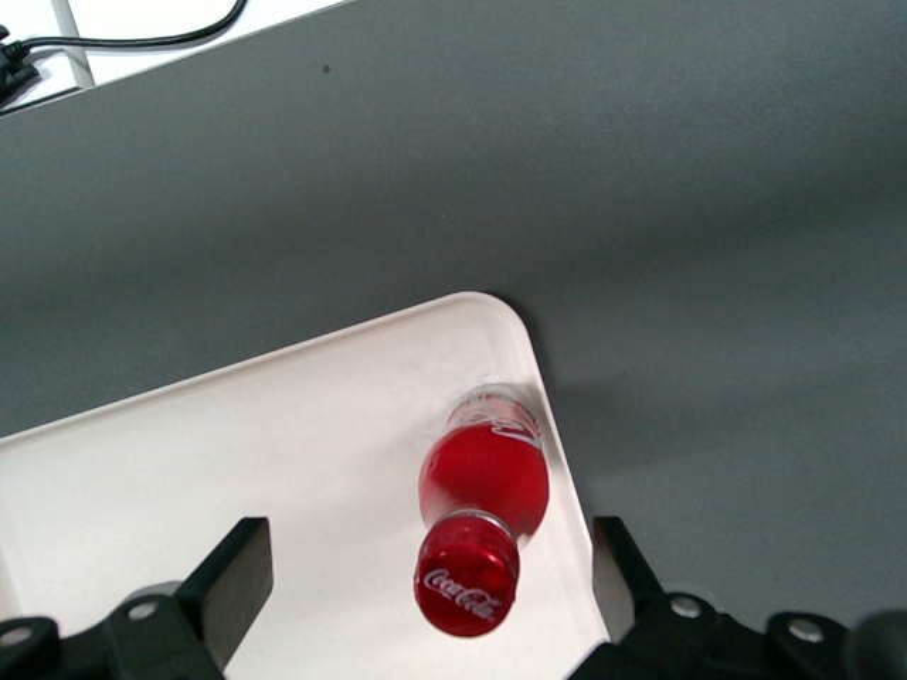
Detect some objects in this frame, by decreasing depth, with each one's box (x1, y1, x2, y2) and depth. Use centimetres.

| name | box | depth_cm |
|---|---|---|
| white tray | [0, 293, 607, 680] | 32.4 |
| red Coca-Cola bottle | [414, 384, 548, 636] | 20.5 |

